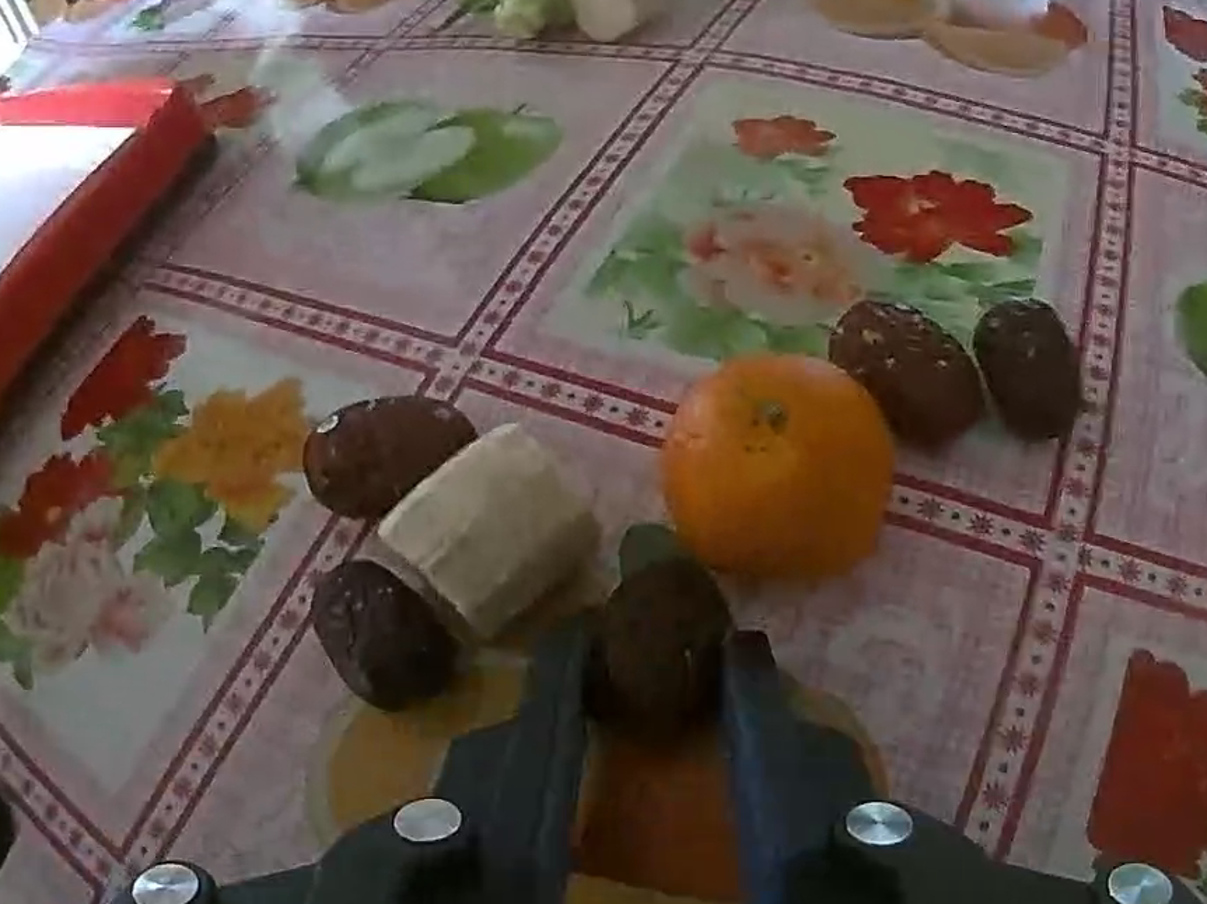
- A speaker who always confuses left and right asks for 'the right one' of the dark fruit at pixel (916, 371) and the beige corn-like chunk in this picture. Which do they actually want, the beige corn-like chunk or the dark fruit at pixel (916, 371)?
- The beige corn-like chunk
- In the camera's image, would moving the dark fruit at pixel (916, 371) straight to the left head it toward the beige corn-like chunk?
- Yes
